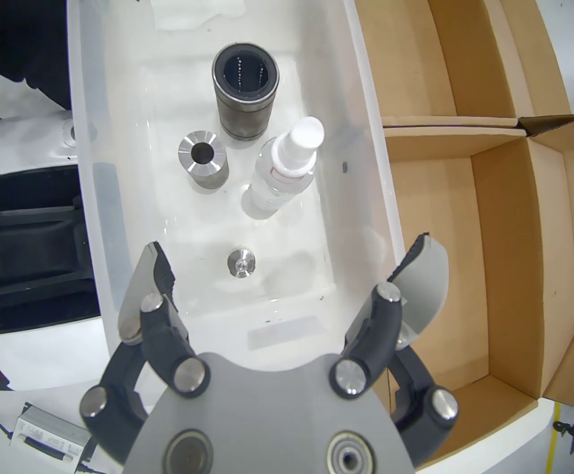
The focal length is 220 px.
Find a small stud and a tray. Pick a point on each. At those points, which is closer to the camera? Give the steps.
Small stud: at (241, 262), depth: about 21.8 cm
Tray: at (86, 189), depth: about 11.8 cm
Comparison: 11.8 < 21.8
Answer: tray
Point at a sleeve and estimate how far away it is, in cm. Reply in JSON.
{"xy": [204, 158], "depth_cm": 18.4}
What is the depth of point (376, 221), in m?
0.162
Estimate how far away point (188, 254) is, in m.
0.216
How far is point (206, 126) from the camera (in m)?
0.224
